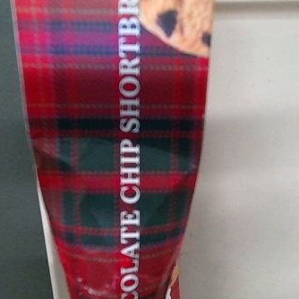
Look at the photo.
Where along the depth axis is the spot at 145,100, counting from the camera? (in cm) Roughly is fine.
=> approximately 7 centimetres
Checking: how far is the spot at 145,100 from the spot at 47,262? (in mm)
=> approximately 162 millimetres
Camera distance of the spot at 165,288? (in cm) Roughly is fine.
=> approximately 8 centimetres
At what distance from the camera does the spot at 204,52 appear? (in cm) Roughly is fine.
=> approximately 6 centimetres
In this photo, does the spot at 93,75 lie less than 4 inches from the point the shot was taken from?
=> yes
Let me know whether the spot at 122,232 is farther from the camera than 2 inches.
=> yes
